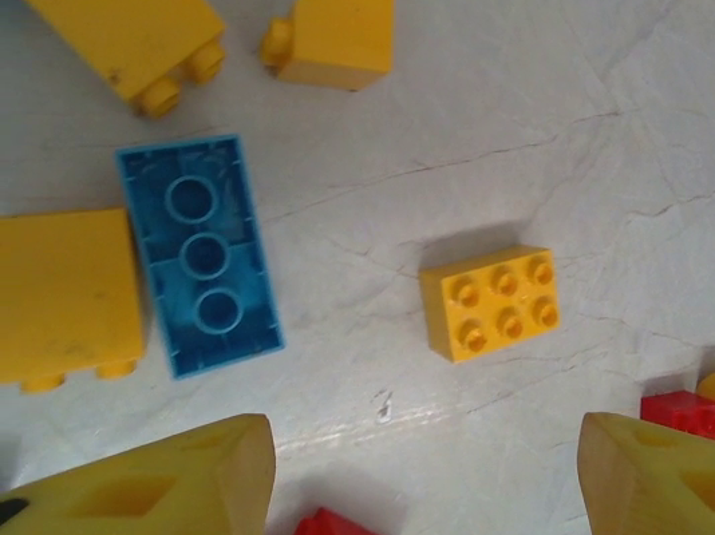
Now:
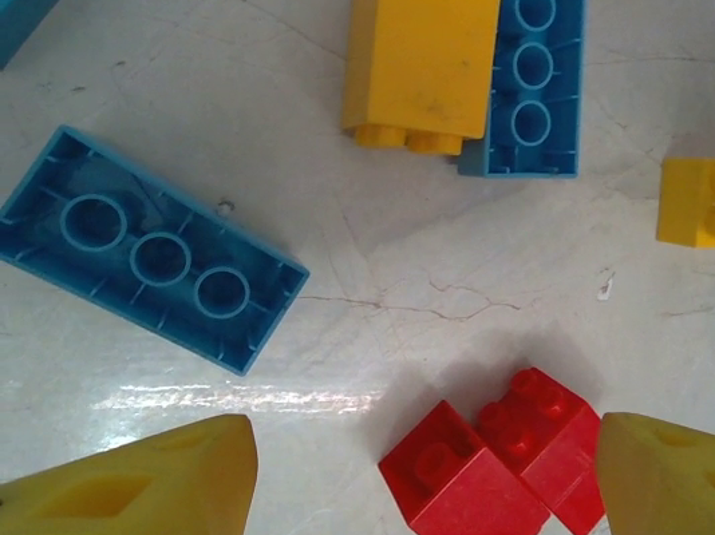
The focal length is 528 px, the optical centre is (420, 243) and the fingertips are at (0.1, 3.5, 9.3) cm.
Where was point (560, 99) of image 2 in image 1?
[247, 279]
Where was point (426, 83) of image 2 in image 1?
[57, 329]
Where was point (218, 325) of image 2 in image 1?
out of view
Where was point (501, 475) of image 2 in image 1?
out of view
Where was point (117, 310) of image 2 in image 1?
out of view
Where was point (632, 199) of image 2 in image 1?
[393, 319]
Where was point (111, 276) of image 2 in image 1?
out of view
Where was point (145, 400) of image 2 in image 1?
out of view
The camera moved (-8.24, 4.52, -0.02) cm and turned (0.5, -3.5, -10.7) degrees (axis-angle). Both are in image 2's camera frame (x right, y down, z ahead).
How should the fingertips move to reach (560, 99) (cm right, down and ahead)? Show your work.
Match in image 1: (247, 279)
Lens distortion: small
With the camera's turn undone = (247, 279) rotated by (-0.5, 3.5, 10.7) degrees = (278, 254)
Disparity in x = 278 - 560 = -282 px
Pixels from centre = 278 - 420 = -142 px
Depth = (focal length * move right - pixels from centre * move ahead) / disparity = (528 * (-8.24) - (-142) * (-0.02)) / (-282) = (-4350.72 - 2.84) / (-282) = -4353.56 / (-282) = 15.4 cm
Right of the camera = (x - centre x) * depth / focal length = (560 - 420) * 15.4 / 528 = 4.1 cm
Down from the camera = (y - centre y) * depth / focal length = (99 - 243) * 15.4 / 528 = -4.2 cm
Offset = (right, down, depth) - fingertips = (4.1, -4.2, 15.4) - (0.1, 3.5, 9.3) = (4.0, -7.7, 6.1) cm
Would the fingertips close on that exact spot? no
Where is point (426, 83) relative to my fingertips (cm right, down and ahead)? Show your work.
Match in image 1: (57, 329)
Lens distortion: small
With the camera's turn undone = (57, 329) rotated by (-0.5, 3.5, 10.7) degrees = (93, 267)
Disparity in x = 93 - 426 = -333 px
Pixels from centre = 93 - 420 = -327 px
Depth = (focal length * move right - pixels from centre * move ahead) / disparity = (528 * (-8.24) - (-327) * (-0.02)) / (-333) = (-4350.72 - 6.54) / (-333) = -4357.26 / (-333) = 13.1 cm
Right of the camera = (x - centre x) * depth / focal length = (426 - 420) * 13.1 / 528 = 0.1 cm
Down from the camera = (y - centre y) * depth / focal length = (83 - 243) * 13.1 / 528 = -4.0 cm
Offset = (right, down, depth) - fingertips = (0.1, -4.0, 13.1) - (0.1, 3.5, 9.3) = (0.0, -7.5, 3.8) cm
Would the fingertips close on that exact spot? no
